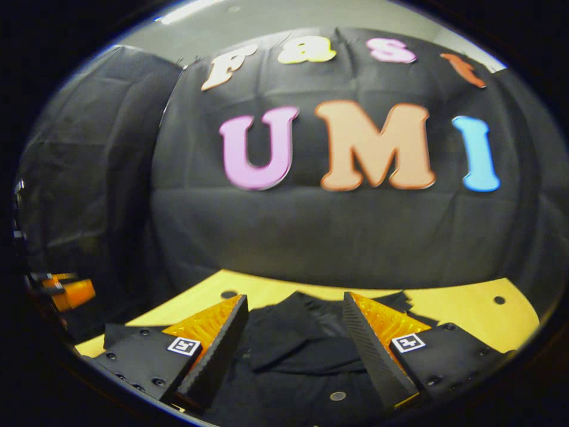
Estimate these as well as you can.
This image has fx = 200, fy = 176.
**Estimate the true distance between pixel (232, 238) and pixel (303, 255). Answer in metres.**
About 0.271 metres, straight-line.

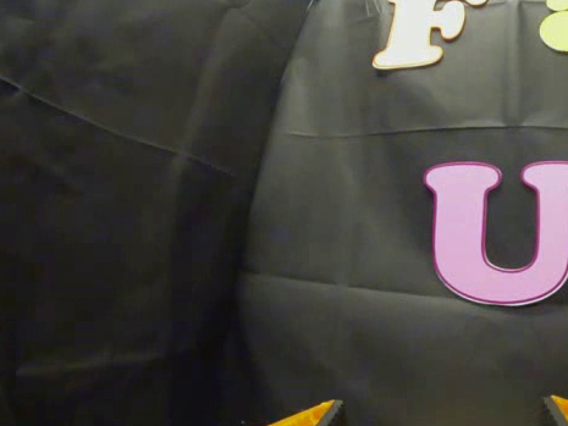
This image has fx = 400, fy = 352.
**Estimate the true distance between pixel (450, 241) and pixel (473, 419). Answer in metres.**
About 0.400 metres, straight-line.

